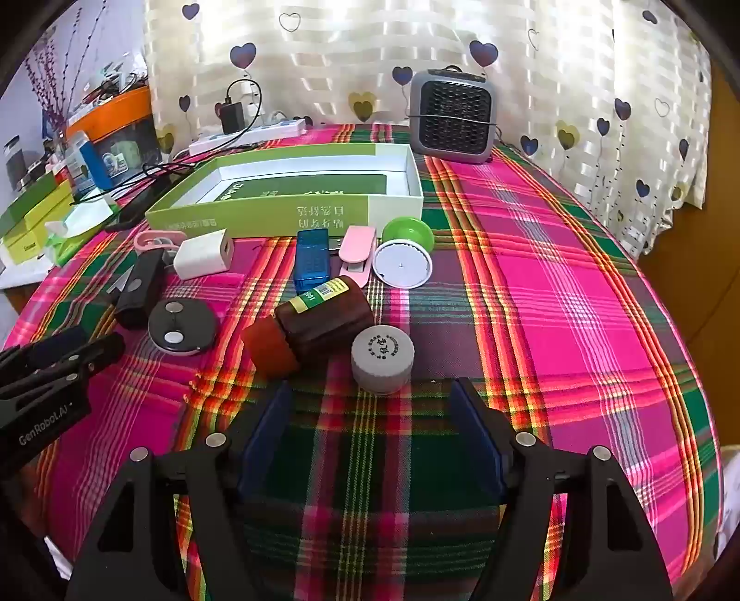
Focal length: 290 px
Rebuilding this photo as paper cutout layers, should the grey round cap at (382,358) be placed in front of the white charger? Format: JSON
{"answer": "yes"}
Suppose the planner mirrors the frame horizontally. Which side, right or left, holds the white charger? Format: JSON
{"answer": "right"}
A lid slides in horizontally and hides the white disc only after hiding the red cap at (270,348). From which side of the image does it enter: left or right? Format: JSON
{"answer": "left"}
Using the usual image convention with the origin at the top-left corner, which has a greater row index: the grey round cap at (382,358) or the pink clip? Format: JSON
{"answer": "the grey round cap"}
If a zoomed-in crop is centered on the white charger and I want it on the white disc instead, which way do I slide the crop, left or right? Format: JSON
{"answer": "right"}
